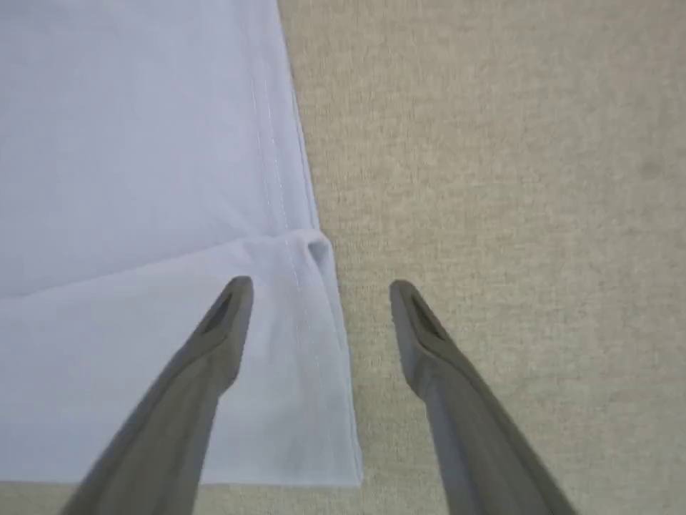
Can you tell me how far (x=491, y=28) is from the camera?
0.157m

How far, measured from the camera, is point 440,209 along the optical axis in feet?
0.497

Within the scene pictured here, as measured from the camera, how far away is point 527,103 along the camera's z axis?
155 millimetres

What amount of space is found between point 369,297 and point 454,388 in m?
0.077

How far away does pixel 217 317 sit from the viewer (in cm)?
8.6

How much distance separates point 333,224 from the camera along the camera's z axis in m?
0.151

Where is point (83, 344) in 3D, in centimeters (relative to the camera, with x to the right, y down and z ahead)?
(-11.6, 3.9, 14.5)

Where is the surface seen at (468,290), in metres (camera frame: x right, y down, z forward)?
(0.051, 0.013, 0.150)

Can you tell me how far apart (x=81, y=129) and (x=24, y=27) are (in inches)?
2.90

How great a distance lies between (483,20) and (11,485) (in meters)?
0.309

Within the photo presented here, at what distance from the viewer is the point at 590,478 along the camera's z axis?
14.8 centimetres

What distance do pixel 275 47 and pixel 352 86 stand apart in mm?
40

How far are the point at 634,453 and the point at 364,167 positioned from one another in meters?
0.161

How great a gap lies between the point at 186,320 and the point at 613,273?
178 mm

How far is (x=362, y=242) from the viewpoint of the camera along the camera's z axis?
15.1cm

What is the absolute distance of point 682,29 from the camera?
0.524 ft

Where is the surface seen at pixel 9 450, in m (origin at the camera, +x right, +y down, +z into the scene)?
(-0.157, 0.092, 0.145)

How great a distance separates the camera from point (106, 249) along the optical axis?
0.484 feet
